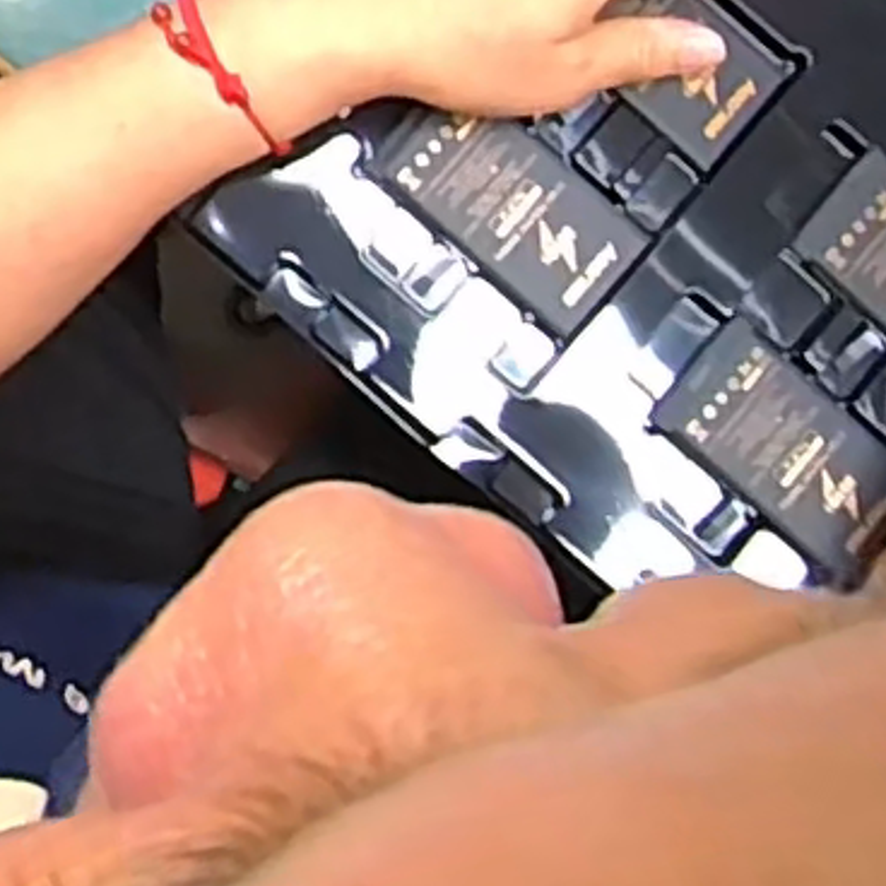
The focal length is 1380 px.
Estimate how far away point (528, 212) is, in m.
0.442
